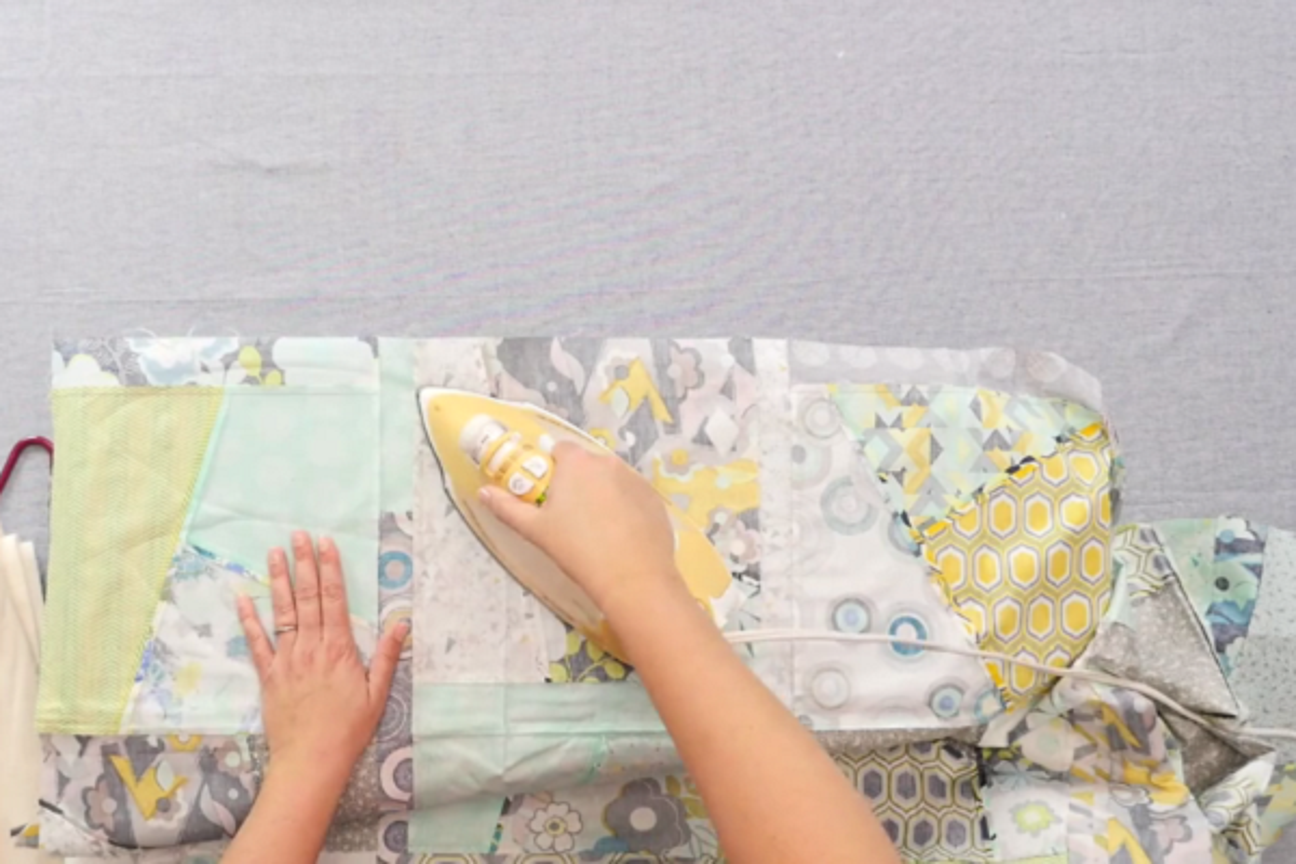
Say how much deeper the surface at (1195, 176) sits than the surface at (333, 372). approximately 222 mm
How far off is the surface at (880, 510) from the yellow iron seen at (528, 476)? approximately 266 mm
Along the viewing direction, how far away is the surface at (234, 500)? approximately 1169 mm
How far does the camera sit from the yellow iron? approximately 1140 mm
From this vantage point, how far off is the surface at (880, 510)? approximately 1214 mm
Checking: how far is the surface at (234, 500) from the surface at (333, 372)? approximately 115 mm
